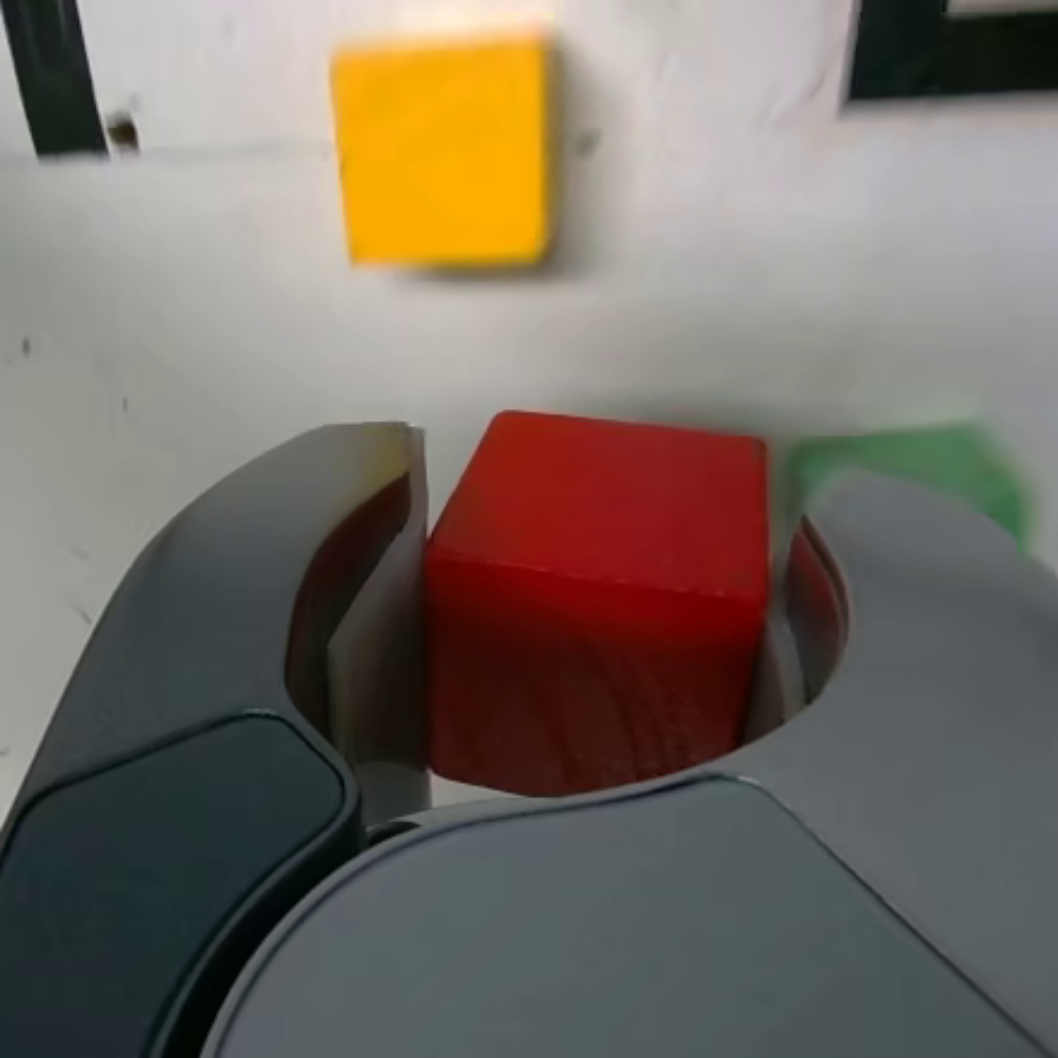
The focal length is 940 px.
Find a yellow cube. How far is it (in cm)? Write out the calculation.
Position in the image: (444, 124)
Edge pixels: (338, 151), (550, 151)
Apparent size = 550 − 338 = 212 px
True size ≈ 4.2 cm
Depth = focal length × true size / apparent size = 940 × 4.2 / 212 = 18.6 cm
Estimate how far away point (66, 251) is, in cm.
23.7
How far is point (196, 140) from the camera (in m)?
0.217
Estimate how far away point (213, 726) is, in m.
0.076
